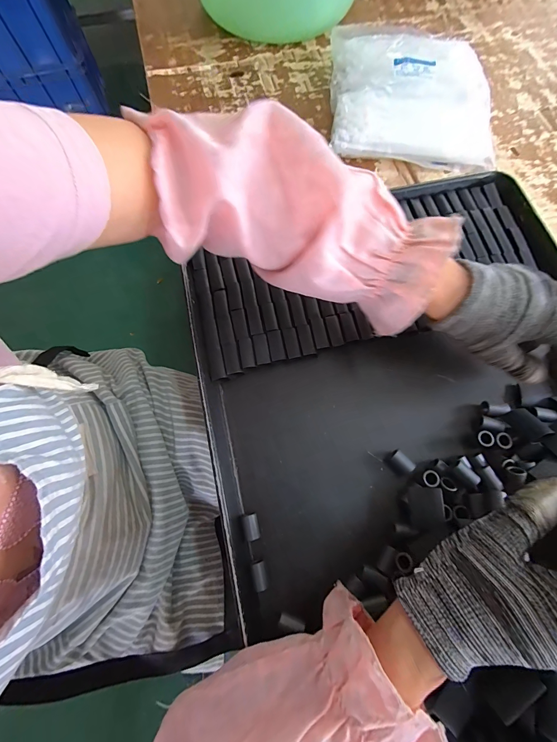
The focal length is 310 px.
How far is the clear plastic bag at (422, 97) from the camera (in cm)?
41.0
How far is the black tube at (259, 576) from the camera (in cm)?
24.9
